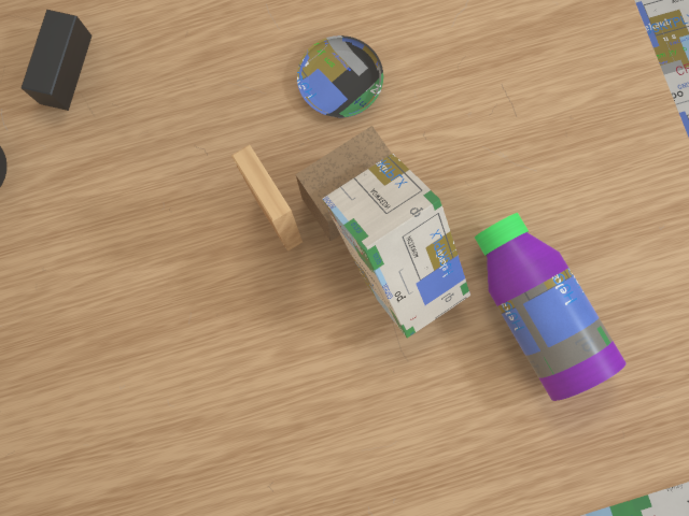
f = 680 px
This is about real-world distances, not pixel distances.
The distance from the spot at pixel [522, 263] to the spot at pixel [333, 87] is 7 inches.
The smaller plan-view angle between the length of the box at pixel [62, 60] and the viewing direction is 15 deg.
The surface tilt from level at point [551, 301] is 4 deg.
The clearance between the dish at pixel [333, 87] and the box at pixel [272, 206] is 2 inches.
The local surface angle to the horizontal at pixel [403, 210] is 34 deg.
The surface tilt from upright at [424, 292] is 34 deg.
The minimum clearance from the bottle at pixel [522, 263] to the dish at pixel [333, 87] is 4 inches.
